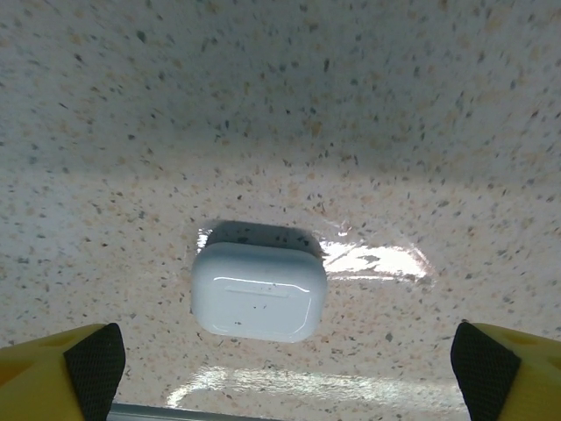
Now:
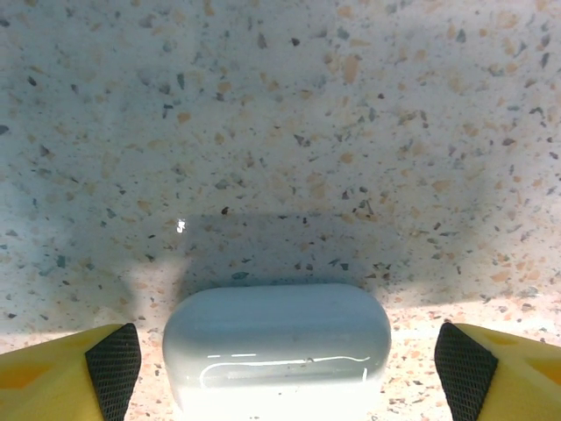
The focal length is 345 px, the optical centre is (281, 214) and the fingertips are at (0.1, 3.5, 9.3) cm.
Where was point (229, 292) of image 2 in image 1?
[234, 245]
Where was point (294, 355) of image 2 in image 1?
[265, 280]
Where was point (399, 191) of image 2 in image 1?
[340, 199]
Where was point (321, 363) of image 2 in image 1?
[280, 288]
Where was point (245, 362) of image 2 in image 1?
[237, 279]
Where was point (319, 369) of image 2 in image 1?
[279, 293]
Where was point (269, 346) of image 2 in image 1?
[251, 273]
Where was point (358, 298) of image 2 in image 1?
[309, 259]
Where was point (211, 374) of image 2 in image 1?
[217, 283]
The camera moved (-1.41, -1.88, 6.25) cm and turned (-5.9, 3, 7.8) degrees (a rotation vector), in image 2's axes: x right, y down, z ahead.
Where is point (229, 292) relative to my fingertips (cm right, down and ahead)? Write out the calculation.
Same point in image 1: (234, 245)
Lens distortion: small
With the camera's turn undone = (234, 245) rotated by (5.9, -3, -7.8) degrees = (218, 217)
Shift in y = 217 - 292 = -75 px
Pixels from centre = 217 - 214 = 3 px
Depth = (focal length × move down - pixels from centre × move ahead) / shift = (345 × (-1.88) - 3 × 6.25) / (-75) = (-648.6 - 18.75) / (-75) = -667.35 / (-75) = 8.9 cm
Right of the camera = (x - centre x) × depth / focal length = (229 - 281) × 8.9 / 345 = -1.3 cm
Down from the camera = (y - centre y) × depth / focal length = (292 - 214) × 8.9 / 345 = 2.0 cm
Offset = (right, down, depth) - fingertips = (-1.3, 2.0, 8.9) - (0.1, 3.5, 9.3) = (-1.4, -1.5, -0.4) cm
Between the fingers? maybe
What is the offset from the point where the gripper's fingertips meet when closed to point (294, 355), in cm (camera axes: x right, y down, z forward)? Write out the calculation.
Same point in image 1: (265, 280)
Lens distortion: small
With the camera's turn undone = (265, 280) rotated by (5.9, -3, -7.8) degrees = (254, 247)
Shift in y = 247 - 355 = -108 px
Pixels from centre = 247 - 214 = 33 px
Depth = (focal length × move down - pixels from centre × move ahead) / shift = (345 × (-1.88) - 33 × 6.25) / (-108) = (-648.6 - 206.25) / (-108) = -854.85 / (-108) = 7.9 cm
Right of the camera = (x - centre x) × depth / focal length = (294 - 281) × 7.9 / 345 = 0.3 cm
Down from the camera = (y - centre y) × depth / focal length = (355 - 214) × 7.9 / 345 = 3.2 cm
Offset = (right, down, depth) - fingertips = (0.3, 3.2, 7.9) - (0.1, 3.5, 9.3) = (0.2, -0.3, -1.4) cm
Between the fingers? yes
